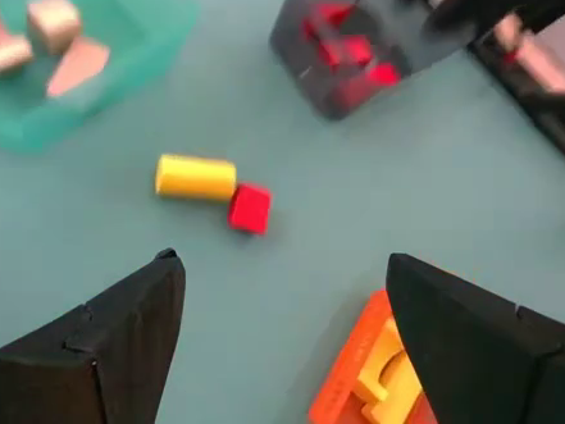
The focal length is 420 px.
[request] Which way — right or left — should the gripper move to back off from the yellow block at (191, 178)?
[reply] Right
[request] quick check: the teal tray at (137, 9) to the left of gripper? (yes/no)
[reply] Yes
[request] what vertical direction in the picture gets the gripper away from the teal tray at (137, 9), down or up?
[reply] Down
